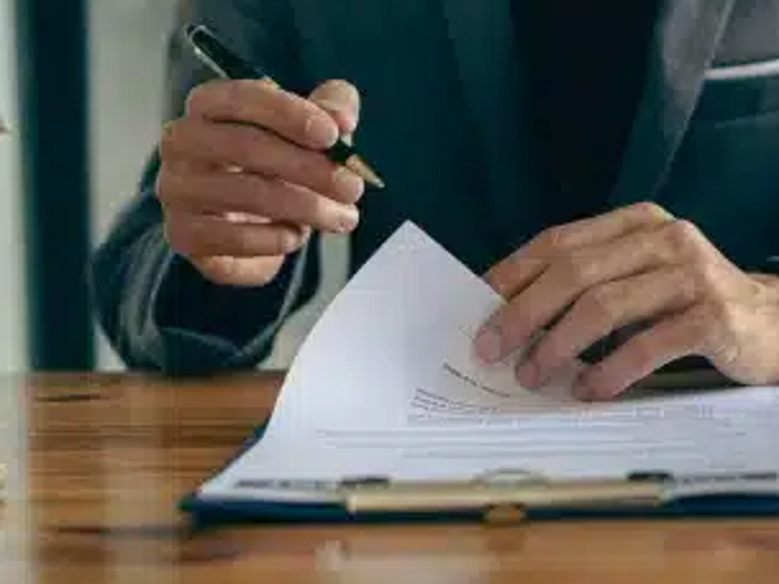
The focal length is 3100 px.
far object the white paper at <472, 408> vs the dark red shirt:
The dark red shirt
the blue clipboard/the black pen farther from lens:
The black pen
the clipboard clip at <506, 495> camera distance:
1.1 meters
